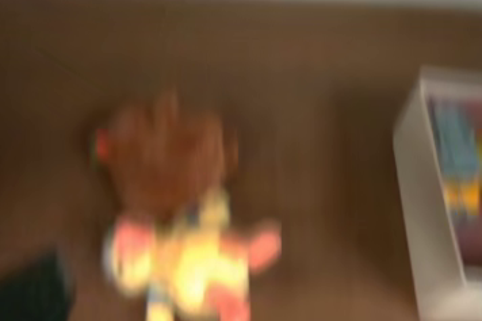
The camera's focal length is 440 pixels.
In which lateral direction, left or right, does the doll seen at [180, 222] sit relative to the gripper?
Left.
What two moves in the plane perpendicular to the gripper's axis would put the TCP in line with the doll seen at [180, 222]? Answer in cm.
Left: 8.5 cm, down: 17.3 cm.
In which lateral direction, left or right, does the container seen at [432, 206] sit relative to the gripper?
Right.
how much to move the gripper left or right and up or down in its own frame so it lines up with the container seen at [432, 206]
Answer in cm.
Right: 12.3 cm, down: 15.5 cm.
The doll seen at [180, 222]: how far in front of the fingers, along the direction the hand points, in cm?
About 22.0 cm.
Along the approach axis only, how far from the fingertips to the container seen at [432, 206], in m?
About 0.219 m.
